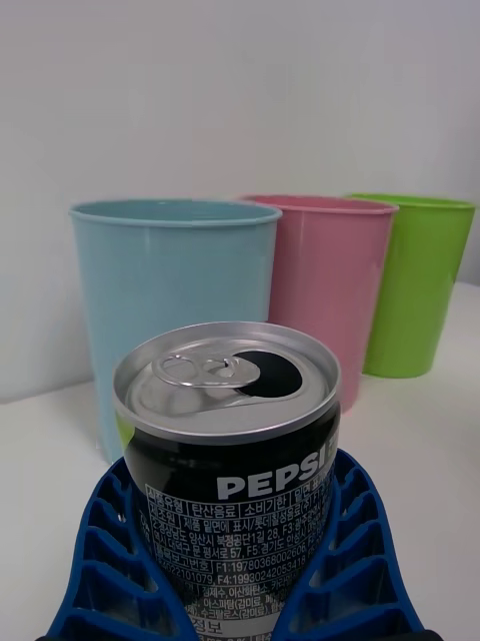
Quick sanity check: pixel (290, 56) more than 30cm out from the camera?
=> yes
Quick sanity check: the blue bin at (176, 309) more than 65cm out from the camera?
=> no
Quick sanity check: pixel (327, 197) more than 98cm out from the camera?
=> no
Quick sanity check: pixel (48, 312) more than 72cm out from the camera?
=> no
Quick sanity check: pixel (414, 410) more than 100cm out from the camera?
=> no
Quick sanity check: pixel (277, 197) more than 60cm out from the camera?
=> no
